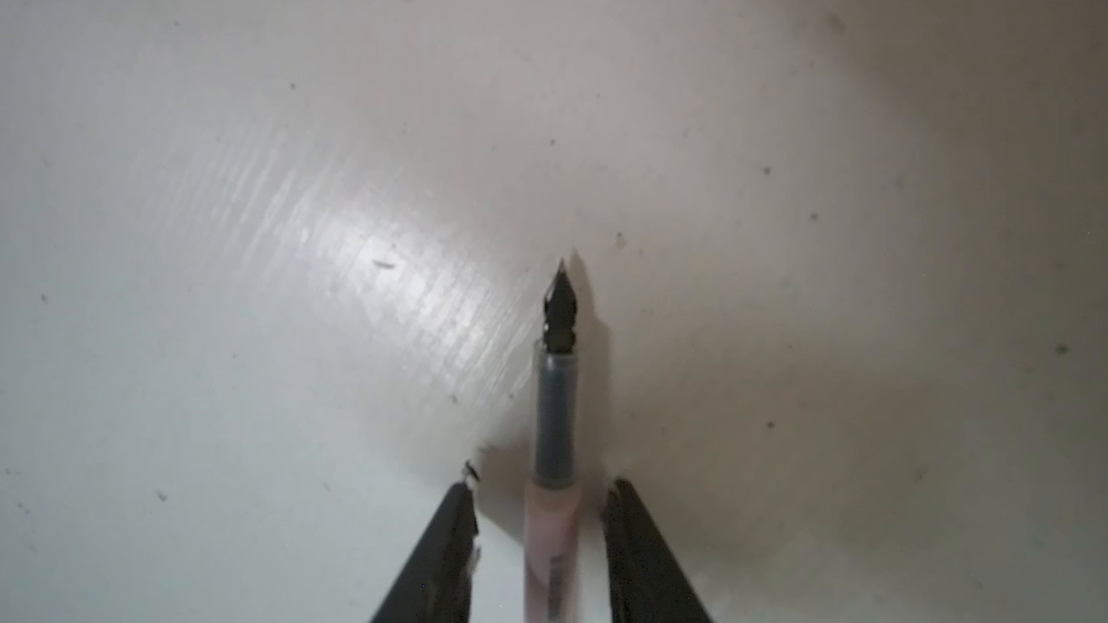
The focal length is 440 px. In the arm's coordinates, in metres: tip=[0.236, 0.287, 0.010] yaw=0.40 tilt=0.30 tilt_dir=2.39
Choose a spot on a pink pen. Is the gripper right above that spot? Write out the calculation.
Pink pen: at (552, 454)
Where the gripper would land: (534, 509)
Offset right in the picture ≈ 0.005 m
Offset up in the picture ≈ 0.014 m
Picture right, in the arm's axes = (cos(yaw), sin(yaw)) = (cos(0.40), sin(0.40)) = (0.921, 0.389)
Picture up, in the arm's axes = (-sin(yaw), cos(yaw)) = (-0.389, 0.921)
Move = offset right × picture right + offset up × picture up = 0.005 × (0.921, 0.389) + 0.014 × (-0.389, 0.921) = (-0.001, 0.015) m
Goal = tip + move = (0.236, 0.287) + (-0.001, 0.015) = (0.235, 0.302) m
Length of the move = √((-0.001)² + 0.015²) = 0.015 m
Lined up (within 0.02 m)? 0.015 < 0.02, so yes
